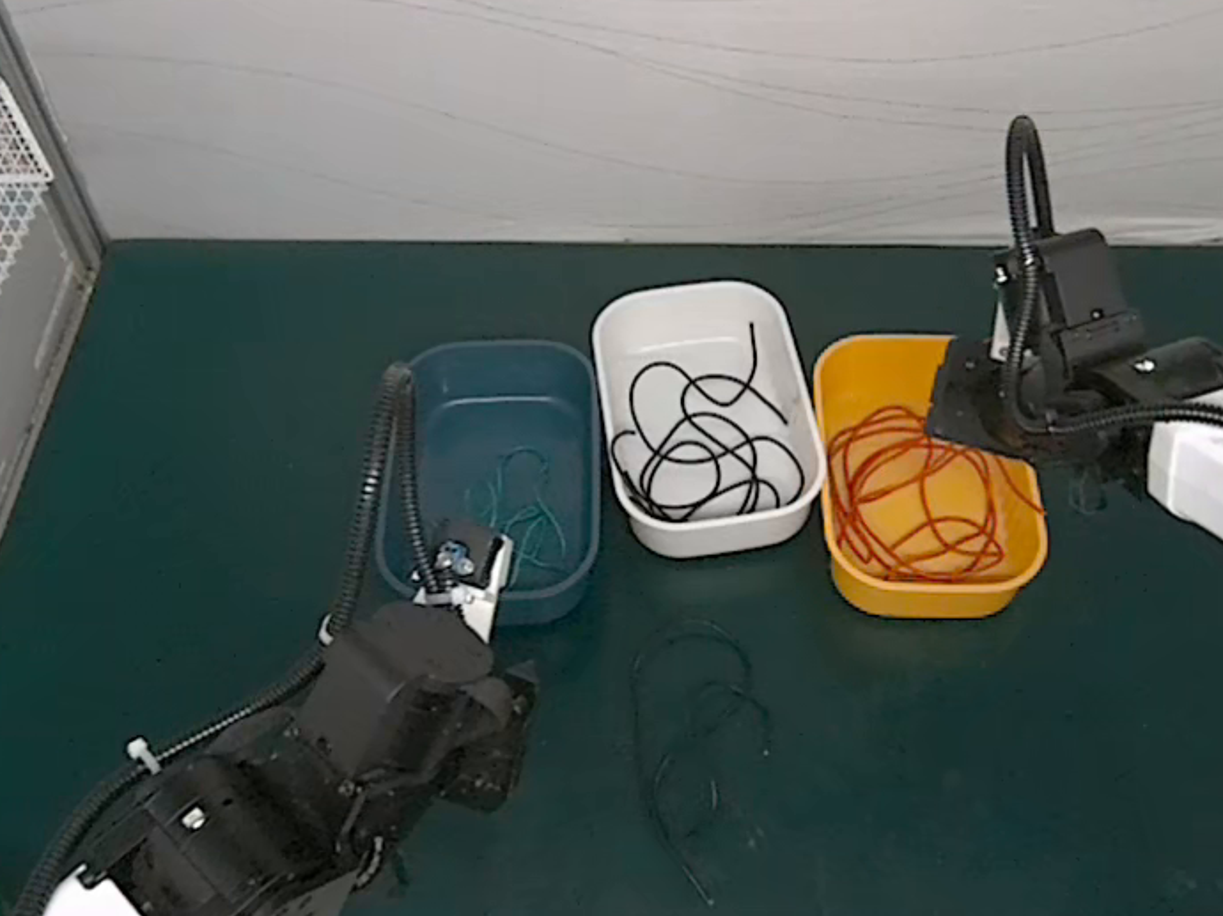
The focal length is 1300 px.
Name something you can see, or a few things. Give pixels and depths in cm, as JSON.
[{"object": "black cable", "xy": [669, 792], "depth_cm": 90.0}]
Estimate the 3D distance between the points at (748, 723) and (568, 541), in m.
0.20
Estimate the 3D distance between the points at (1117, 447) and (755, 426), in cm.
47.9
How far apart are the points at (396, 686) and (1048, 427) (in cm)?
35.6
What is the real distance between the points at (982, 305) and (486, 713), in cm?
36.6
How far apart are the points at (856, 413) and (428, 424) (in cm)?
36.1
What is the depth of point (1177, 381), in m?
0.65
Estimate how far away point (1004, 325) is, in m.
0.73
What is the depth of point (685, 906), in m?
0.85
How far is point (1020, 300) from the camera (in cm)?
71.8
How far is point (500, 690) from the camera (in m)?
0.57
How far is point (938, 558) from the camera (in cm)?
99.6
